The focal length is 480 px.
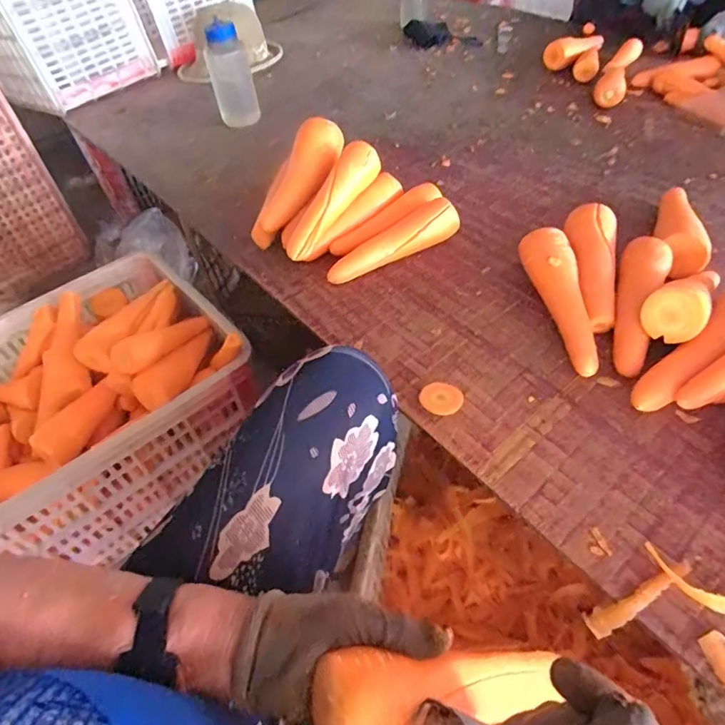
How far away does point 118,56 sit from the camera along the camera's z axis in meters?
1.156

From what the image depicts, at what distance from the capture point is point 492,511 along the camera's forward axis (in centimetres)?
59.3

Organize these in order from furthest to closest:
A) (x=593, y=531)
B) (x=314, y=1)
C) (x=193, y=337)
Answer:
(x=314, y=1), (x=193, y=337), (x=593, y=531)

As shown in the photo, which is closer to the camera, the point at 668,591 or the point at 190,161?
the point at 668,591

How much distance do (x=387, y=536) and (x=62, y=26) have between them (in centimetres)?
129.1

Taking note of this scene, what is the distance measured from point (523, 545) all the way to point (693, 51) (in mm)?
1140

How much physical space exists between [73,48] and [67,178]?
58.4 cm

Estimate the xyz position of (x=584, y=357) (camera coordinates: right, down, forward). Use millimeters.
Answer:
(238, -5, 518)

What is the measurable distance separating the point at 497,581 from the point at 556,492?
18.7 centimetres

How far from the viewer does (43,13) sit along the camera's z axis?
1070 millimetres

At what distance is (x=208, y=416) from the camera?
28.19 inches

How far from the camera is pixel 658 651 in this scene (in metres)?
0.535

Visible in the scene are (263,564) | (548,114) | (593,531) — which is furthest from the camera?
(548,114)

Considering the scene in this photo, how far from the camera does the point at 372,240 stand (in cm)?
64.4

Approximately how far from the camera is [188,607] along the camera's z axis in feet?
1.061

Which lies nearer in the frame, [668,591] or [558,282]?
[668,591]

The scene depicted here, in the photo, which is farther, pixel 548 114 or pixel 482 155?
pixel 548 114

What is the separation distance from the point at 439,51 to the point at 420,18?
0.172 meters

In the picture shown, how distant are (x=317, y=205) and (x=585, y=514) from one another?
478mm

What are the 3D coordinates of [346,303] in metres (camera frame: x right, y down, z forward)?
(-0.021, -0.076, 0.620)

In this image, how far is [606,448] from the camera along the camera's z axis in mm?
465

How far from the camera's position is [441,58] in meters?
1.149

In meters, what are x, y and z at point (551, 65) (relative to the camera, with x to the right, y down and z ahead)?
(0.404, -0.637, 1.035)
